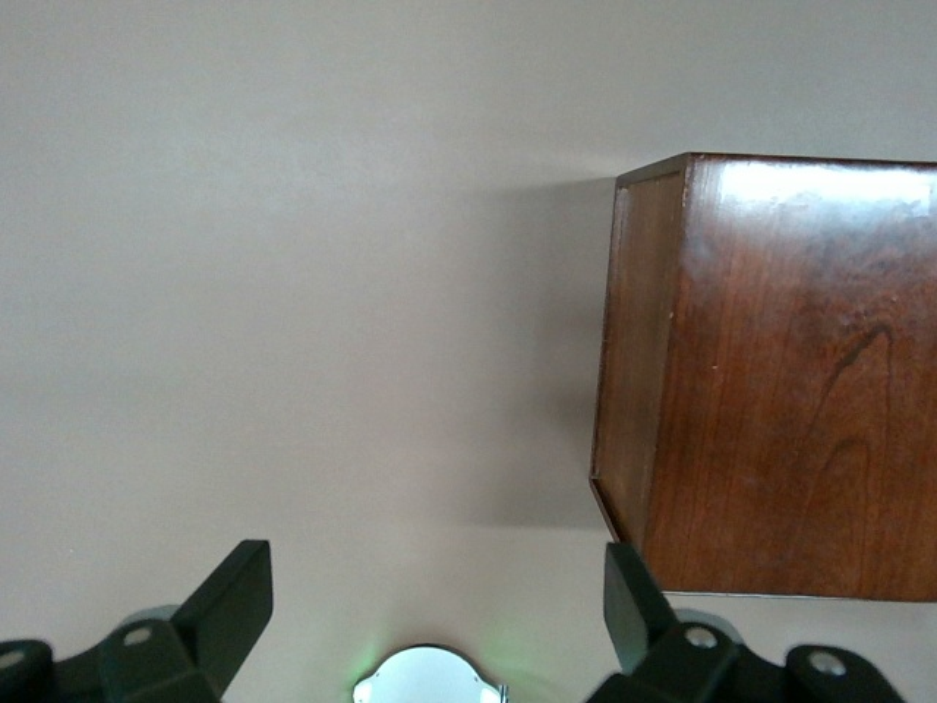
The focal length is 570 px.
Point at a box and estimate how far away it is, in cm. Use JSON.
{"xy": [776, 374], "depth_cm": 42.3}
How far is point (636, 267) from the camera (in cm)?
51.5
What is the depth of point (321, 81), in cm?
57.7
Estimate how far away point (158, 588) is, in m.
0.706
